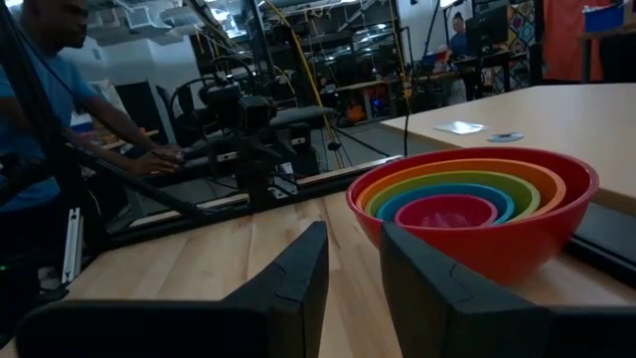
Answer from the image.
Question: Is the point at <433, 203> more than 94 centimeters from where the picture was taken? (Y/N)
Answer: N

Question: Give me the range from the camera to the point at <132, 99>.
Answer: Roughly 348.5 centimeters from the viewpoint.

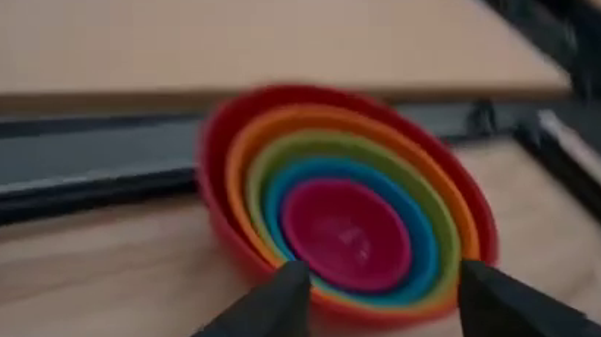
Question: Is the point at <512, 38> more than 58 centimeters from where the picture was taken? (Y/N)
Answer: Y

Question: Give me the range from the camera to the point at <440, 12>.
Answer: Roughly 98.1 centimeters from the viewpoint.

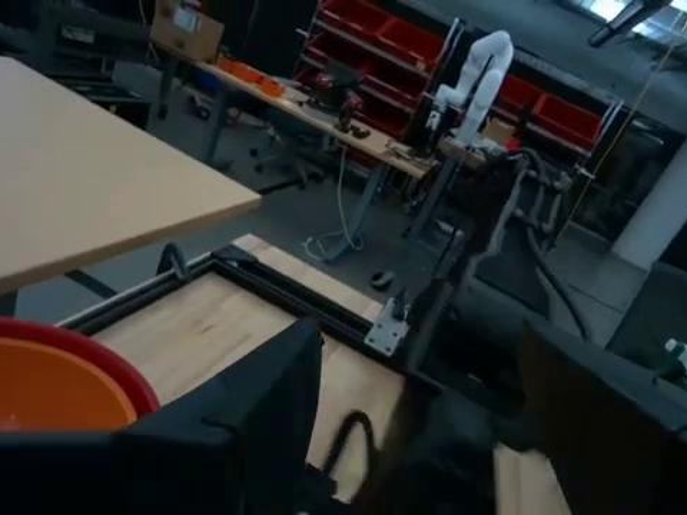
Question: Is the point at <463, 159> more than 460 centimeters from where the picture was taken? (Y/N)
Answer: N

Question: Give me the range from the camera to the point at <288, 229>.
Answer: Roughly 311.7 centimeters from the viewpoint.

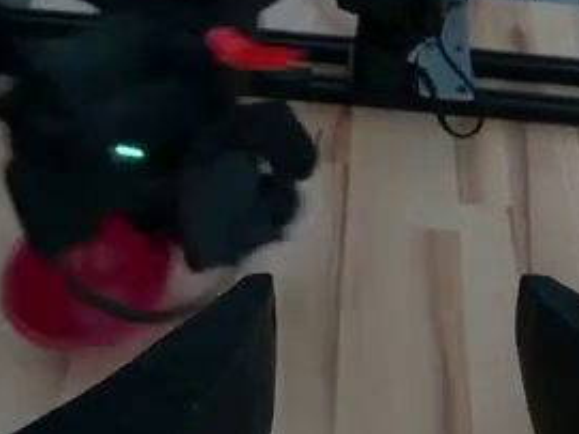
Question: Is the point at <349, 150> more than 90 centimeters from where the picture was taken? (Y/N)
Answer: N

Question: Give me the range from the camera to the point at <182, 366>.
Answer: Roughly 7.4 centimeters from the viewpoint.

